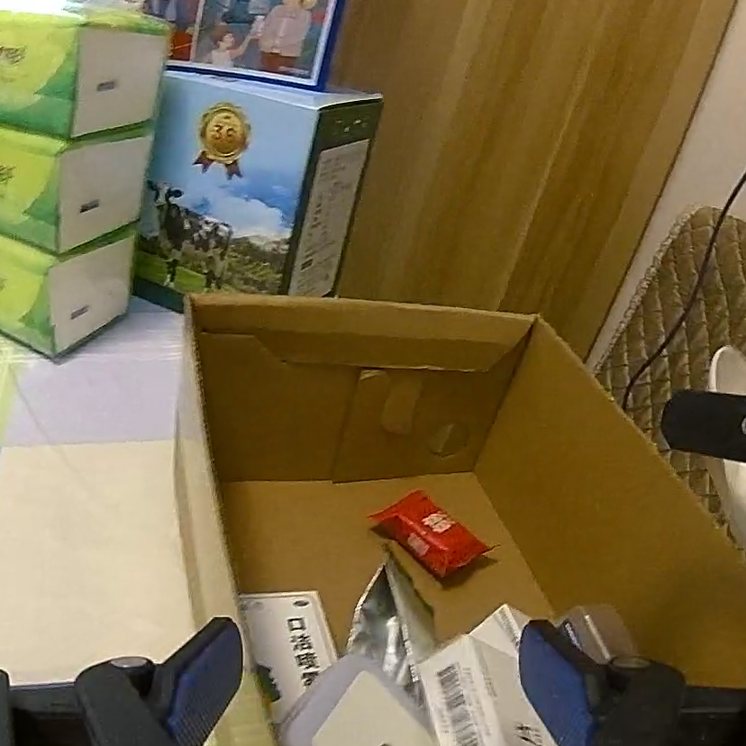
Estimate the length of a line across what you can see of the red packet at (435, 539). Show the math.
Actual size ≈ 5.7 cm
Edges: (393, 504), (466, 565)
Size in pixels = √((466 - 393)² + (565 - 504)²) = 95 px
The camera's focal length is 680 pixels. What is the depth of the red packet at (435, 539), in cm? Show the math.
Distance = focal length · actual size / size in pixels = 680 · 5.7 / 95 = 40.8 cm
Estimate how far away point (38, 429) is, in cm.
39.9
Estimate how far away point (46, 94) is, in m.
0.336
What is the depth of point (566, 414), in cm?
37.5
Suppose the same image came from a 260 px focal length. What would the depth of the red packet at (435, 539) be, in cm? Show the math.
Distance = focal length · actual size / size in pixels = 260 · 5.7 / 95 = 15.6 cm
